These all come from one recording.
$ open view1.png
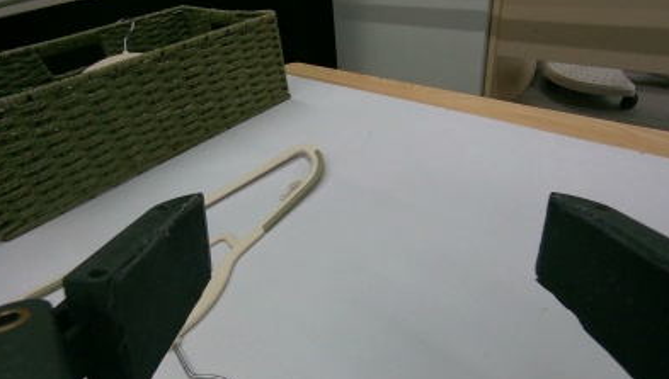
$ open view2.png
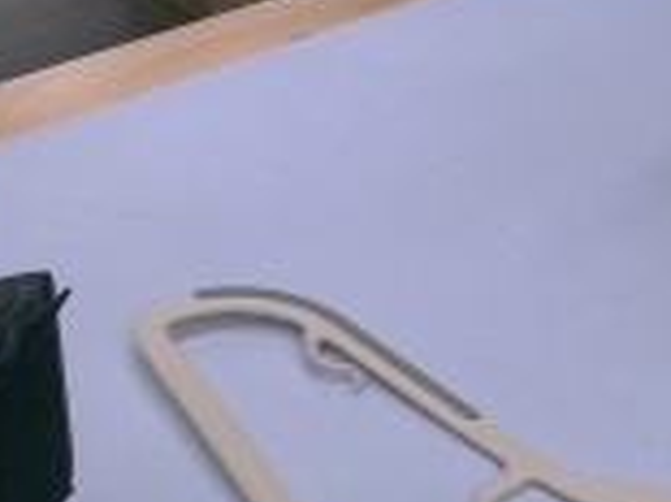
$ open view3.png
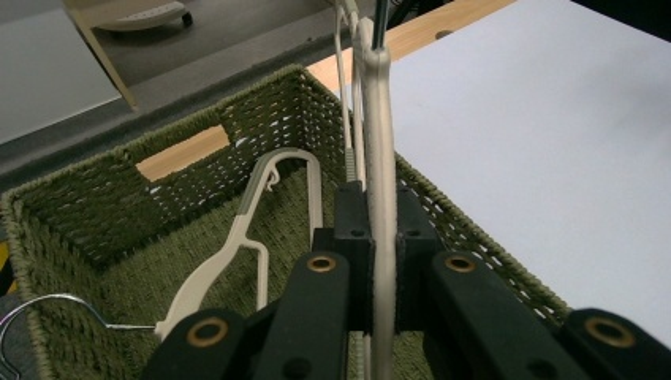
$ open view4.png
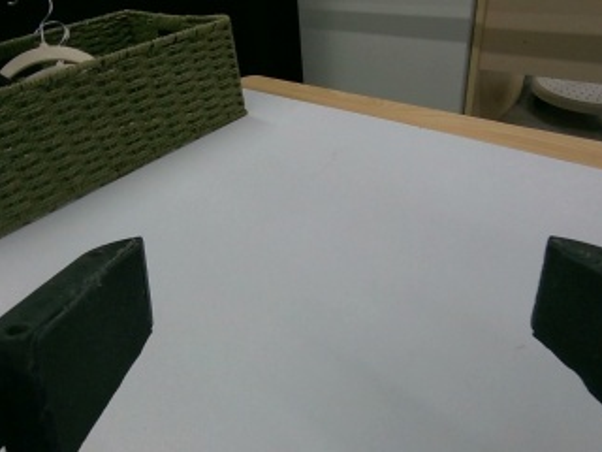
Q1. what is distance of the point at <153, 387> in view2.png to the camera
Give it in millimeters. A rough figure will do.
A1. That's 342 mm.

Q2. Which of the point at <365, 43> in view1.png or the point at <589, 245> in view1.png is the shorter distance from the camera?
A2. The point at <589, 245> in view1.png sits closer.

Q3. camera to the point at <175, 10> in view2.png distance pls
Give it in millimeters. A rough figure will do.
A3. Its depth is about 2001 mm.

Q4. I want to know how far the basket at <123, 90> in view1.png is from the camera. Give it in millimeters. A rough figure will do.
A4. Depth: 383 mm.

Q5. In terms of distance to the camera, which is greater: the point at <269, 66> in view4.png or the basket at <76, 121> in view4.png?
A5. The point at <269, 66> in view4.png is the farther one.

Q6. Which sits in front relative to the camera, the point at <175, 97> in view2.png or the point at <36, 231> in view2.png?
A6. The nearer one is the point at <36, 231> in view2.png.

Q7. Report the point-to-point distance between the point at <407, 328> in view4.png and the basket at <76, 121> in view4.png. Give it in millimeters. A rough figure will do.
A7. ~357 mm

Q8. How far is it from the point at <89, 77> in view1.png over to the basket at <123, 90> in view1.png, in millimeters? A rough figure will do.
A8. 32 mm

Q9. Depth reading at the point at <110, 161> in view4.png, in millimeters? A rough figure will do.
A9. It's about 433 mm away.

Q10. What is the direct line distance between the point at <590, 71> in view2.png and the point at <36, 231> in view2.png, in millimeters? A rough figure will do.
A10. Roughly 319 mm in a straight line.

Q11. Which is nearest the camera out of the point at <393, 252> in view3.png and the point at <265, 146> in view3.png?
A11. The point at <393, 252> in view3.png is closest.

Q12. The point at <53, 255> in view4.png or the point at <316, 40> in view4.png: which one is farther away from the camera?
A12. The point at <316, 40> in view4.png is farther.

